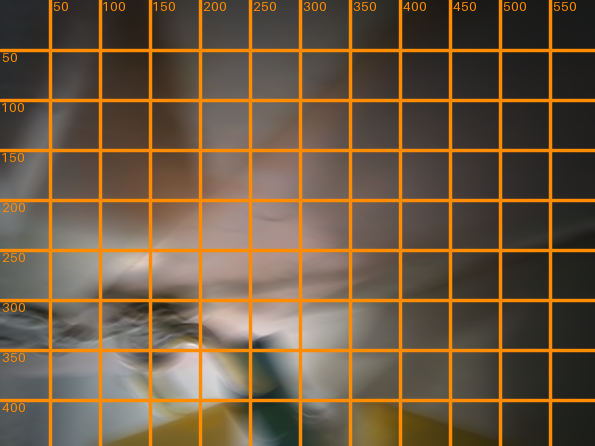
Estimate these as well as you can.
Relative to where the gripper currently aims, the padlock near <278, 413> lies 0.5 cm left and 0.4 cm up.
